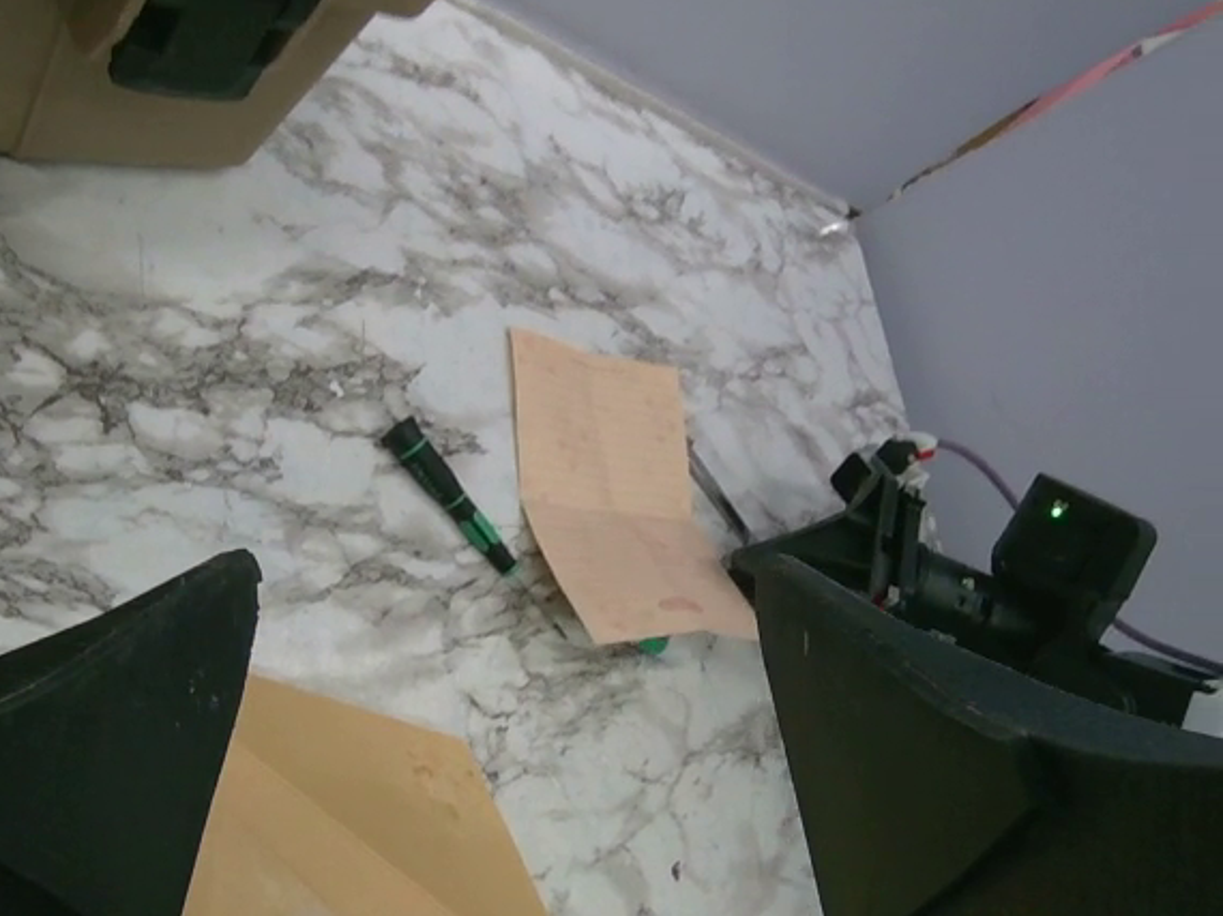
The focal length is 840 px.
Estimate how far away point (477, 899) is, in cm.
37.7
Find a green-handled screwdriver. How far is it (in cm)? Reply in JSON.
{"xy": [404, 440], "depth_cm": 41.7}
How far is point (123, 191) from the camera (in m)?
0.372
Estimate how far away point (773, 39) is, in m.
0.690
